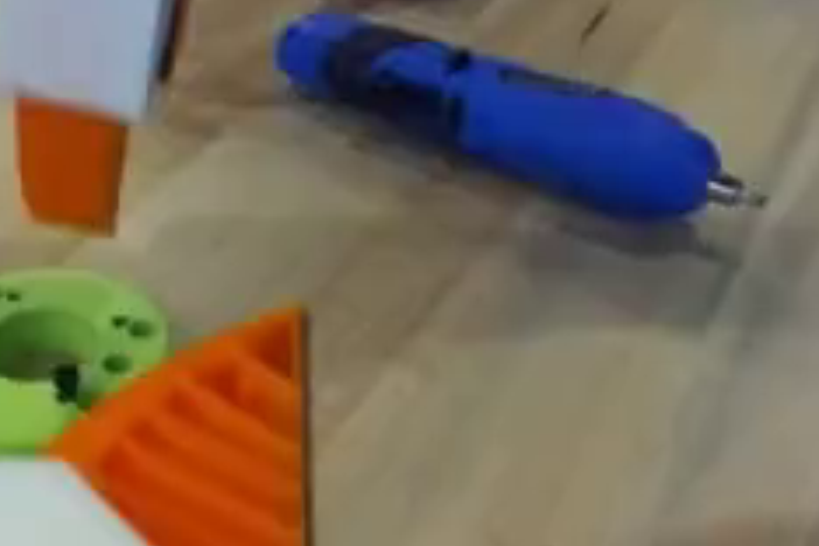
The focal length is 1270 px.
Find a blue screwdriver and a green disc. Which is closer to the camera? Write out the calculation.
Blue screwdriver: pixel (551, 131), depth ≈ 51.5 cm
Green disc: pixel (40, 341), depth ≈ 43.9 cm
Compare the depths: 43.9 < 51.5
Closer: green disc
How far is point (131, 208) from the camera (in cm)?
52.5
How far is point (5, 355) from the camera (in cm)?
43.4
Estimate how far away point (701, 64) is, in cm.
64.2
